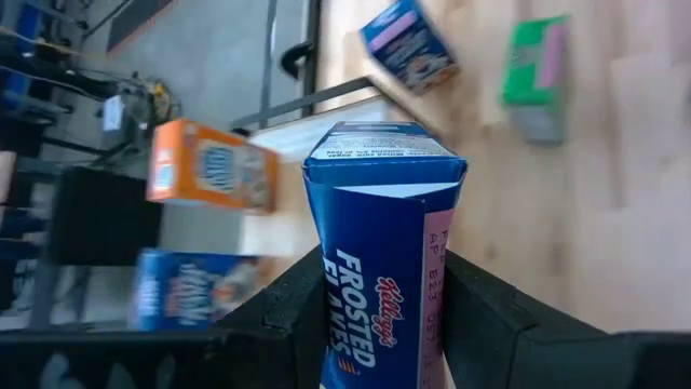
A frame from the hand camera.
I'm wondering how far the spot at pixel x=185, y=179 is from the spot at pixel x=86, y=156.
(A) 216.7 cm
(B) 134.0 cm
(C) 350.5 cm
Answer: (C)
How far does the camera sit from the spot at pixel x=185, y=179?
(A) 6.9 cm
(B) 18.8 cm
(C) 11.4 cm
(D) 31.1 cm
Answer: (D)
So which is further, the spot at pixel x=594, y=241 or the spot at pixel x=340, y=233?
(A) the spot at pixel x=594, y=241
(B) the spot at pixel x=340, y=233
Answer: (A)
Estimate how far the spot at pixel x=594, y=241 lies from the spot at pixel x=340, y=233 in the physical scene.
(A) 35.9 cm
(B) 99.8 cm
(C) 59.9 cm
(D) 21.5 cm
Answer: (A)
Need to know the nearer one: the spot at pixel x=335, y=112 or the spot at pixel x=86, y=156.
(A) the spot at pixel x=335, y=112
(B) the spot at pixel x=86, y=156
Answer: (A)
